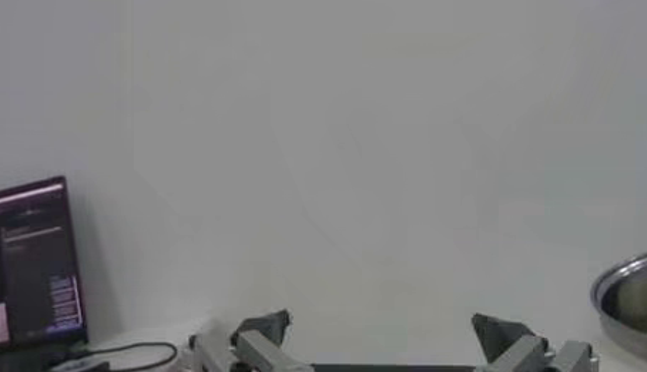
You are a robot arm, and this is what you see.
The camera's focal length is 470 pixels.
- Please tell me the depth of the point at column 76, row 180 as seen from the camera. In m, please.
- 0.777 metres
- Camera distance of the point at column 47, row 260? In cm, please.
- 75.6 centimetres
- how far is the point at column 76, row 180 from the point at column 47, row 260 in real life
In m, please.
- 0.130 metres
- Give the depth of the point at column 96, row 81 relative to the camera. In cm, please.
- 76.9 centimetres
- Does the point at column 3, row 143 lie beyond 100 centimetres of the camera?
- no
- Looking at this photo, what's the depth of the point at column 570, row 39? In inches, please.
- 24.3 inches
